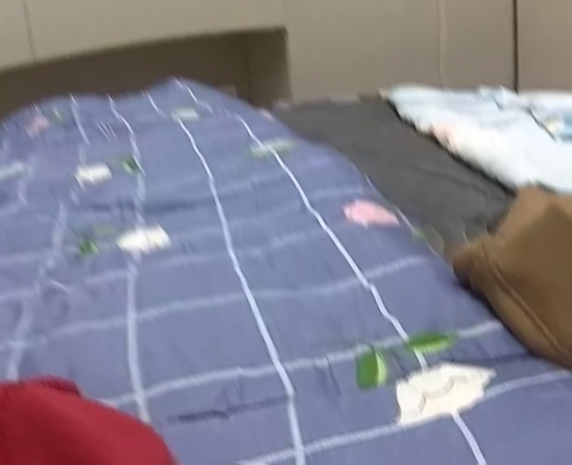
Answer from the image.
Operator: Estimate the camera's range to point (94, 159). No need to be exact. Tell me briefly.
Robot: 0.7 m.
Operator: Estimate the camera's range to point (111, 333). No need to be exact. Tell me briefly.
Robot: 0.3 m, roughly.
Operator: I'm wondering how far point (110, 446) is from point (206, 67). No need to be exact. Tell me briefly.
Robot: They're about 1.6 m apart.
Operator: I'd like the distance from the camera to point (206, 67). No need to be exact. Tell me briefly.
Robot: The camera is 1.7 m from point (206, 67).
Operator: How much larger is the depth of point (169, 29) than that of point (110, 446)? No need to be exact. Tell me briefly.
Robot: Depth difference is 1.4 m.
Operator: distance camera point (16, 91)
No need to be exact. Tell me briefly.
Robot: Roughly 1.6 m from the viewpoint.
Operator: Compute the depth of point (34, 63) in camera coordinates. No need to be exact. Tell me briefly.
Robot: It's roughly 1.5 m from the lens.
